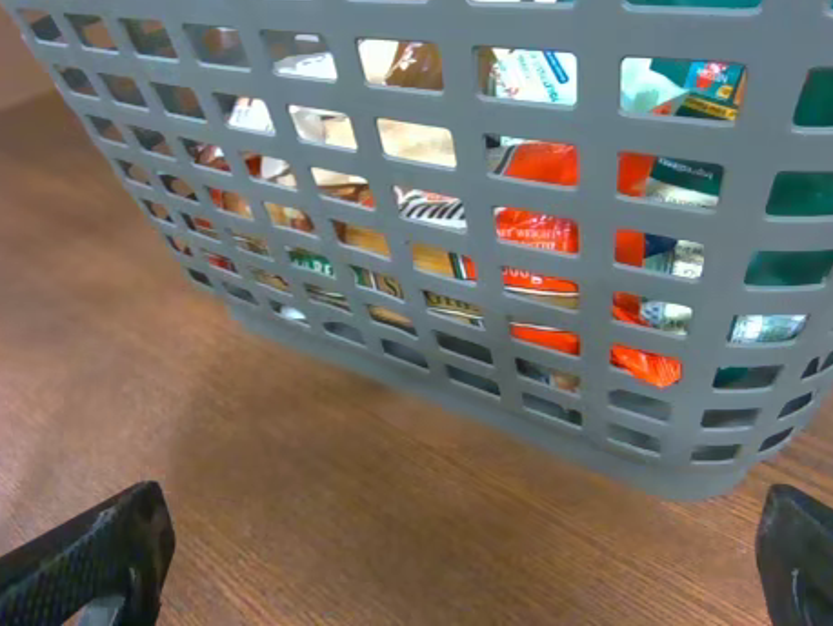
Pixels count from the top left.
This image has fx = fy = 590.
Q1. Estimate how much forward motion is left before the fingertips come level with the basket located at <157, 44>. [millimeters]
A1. The along-axis distance from the fingertips to the basket located at <157, 44> works out to 162 mm.

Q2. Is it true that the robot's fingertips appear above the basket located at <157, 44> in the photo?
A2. No.

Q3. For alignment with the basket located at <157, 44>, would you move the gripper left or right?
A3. In this image, the basket located at <157, 44> sits on the gripper's left.

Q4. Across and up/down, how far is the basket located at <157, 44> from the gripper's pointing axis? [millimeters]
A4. In gripper coordinates, pointing the fingers straight at the basket located at <157, 44> calls for a shift of 115 mm to the left and 66 mm up.

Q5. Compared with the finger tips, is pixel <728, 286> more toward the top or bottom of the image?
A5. Pixel <728, 286> is nearer the top of the image than the finger tips.

